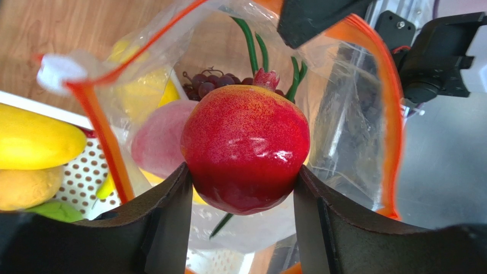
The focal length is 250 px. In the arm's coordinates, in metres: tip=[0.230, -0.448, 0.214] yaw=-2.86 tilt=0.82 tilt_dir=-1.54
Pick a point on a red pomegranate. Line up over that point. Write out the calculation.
Red pomegranate: pixel (245, 145)
Where the gripper would land: (245, 170)
Gap right in the picture ≈ -0.009 m
Gap up in the picture ≈ 0.019 m
Picture right, in the arm's axes = (cos(yaw), sin(yaw)) = (cos(-2.86), sin(-2.86)) = (-0.961, -0.278)
Picture up, in the arm's axes = (-sin(yaw), cos(yaw)) = (0.278, -0.961)
Move = gap right × picture right + gap up × picture up = -0.009 × (-0.961, -0.278) + 0.019 × (0.278, -0.961) = (0.014, -0.016) m
Goal = tip + move = (0.230, -0.448) + (0.014, -0.016) = (0.244, -0.464) m
Length of the move = √(0.014² + (-0.016)²) = 0.021 m
Lined up already (within 0.02 m)? 0.021 ≥ 0.02, so no
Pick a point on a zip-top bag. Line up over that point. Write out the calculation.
Zip-top bag: pixel (342, 114)
Where the gripper would land: (245, 170)
Gap right in the picture ≈ 0.210 m
Gap up in the picture ≈ 0.038 m
Picture right, in the arm's axes = (cos(yaw), sin(yaw)) = (cos(-2.86), sin(-2.86)) = (-0.961, -0.278)
Picture up, in the arm's axes = (-sin(yaw), cos(yaw)) = (0.278, -0.961)
Move = gap right × picture right + gap up × picture up = 0.210 × (-0.961, -0.278) + 0.038 × (0.278, -0.961) = (-0.191, -0.095) m
Goal = tip + move = (0.230, -0.448) + (-0.191, -0.095) = (0.039, -0.543) m
Length of the move = √((-0.191)² + (-0.095)²) = 0.213 m
Lined up already (within 0.02 m)? 0.213 ≥ 0.02, so no
